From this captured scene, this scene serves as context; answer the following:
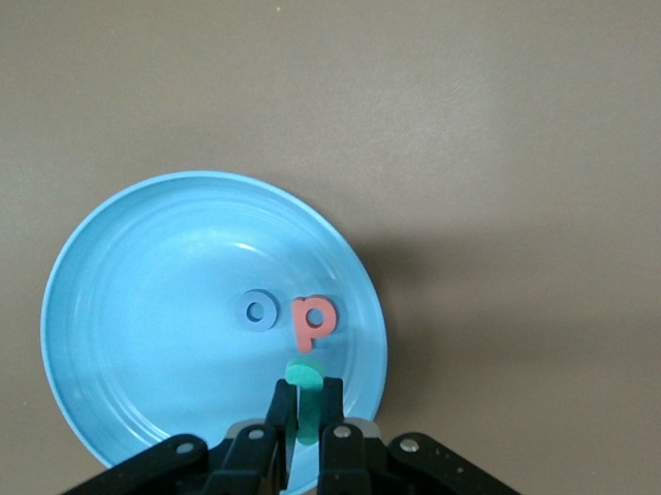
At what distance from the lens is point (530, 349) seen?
0.762ft

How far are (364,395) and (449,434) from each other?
0.214 feet

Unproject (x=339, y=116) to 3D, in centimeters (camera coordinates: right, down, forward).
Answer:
(0.3, -7.6, 22.3)

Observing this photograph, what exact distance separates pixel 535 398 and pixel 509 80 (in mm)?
182

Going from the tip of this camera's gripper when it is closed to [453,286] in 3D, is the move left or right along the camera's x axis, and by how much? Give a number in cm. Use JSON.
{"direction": "right", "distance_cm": 8.0}

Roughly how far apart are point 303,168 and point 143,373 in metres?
0.160

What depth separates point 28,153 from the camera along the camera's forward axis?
0.787 feet

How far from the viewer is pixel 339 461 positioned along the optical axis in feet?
0.335

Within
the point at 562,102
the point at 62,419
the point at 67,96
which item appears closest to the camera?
the point at 562,102

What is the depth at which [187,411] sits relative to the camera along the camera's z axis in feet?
0.809

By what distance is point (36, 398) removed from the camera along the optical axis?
26.2cm

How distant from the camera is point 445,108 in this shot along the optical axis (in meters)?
0.218

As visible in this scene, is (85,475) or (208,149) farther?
(85,475)

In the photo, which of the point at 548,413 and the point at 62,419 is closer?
the point at 548,413

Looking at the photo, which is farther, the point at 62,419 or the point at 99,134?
the point at 62,419

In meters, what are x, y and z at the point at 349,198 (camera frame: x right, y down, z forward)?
(0.009, -0.031, 0.229)

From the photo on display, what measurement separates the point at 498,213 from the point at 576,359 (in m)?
0.098

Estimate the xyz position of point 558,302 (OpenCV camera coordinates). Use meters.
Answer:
(0.128, 0.029, 0.227)

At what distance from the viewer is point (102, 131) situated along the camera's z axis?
0.770ft

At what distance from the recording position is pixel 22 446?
0.268m

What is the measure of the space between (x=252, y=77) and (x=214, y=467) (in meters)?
0.195

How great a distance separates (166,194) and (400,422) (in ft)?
0.629

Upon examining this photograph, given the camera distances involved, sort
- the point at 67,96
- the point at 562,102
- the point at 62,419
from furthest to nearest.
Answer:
the point at 62,419
the point at 67,96
the point at 562,102

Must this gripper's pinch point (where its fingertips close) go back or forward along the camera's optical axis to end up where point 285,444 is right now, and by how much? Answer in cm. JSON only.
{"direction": "back", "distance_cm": 3.5}

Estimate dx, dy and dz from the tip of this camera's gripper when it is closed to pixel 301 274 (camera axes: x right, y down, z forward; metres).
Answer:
(-0.008, -0.049, 0.065)

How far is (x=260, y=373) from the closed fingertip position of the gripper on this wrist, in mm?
84

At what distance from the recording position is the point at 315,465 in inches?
9.13
